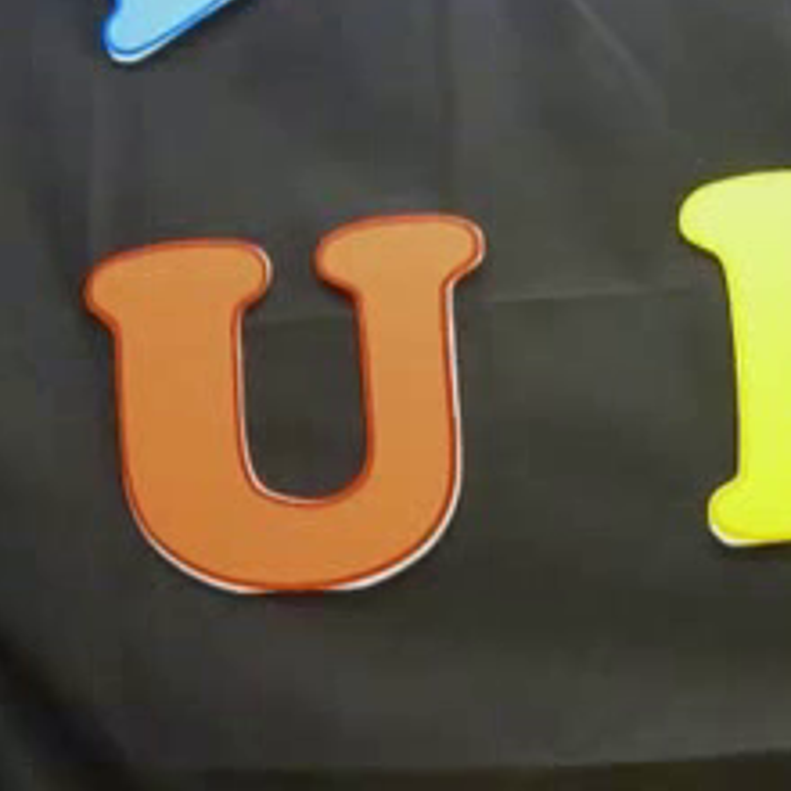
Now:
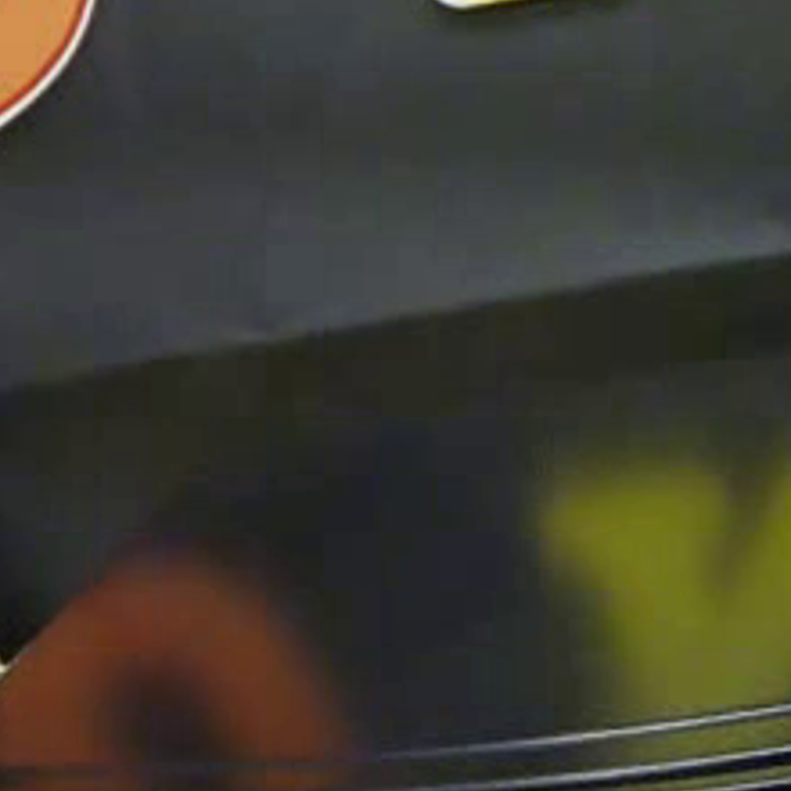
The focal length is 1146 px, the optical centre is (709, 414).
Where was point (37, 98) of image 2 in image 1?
[403, 569]
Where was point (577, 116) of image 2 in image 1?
out of view
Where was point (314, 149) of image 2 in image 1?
[622, 633]
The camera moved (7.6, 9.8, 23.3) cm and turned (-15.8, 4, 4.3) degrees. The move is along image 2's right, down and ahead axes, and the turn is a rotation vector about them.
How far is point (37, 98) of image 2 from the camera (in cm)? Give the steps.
Same point in image 1: (403, 569)
Lens distortion: too large to triangulate
Depth by eye ≈ 45.3 cm
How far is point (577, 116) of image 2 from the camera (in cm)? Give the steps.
Same point in image 1: out of view, so can't triangulate
Depth by eye ≈ 48.5 cm
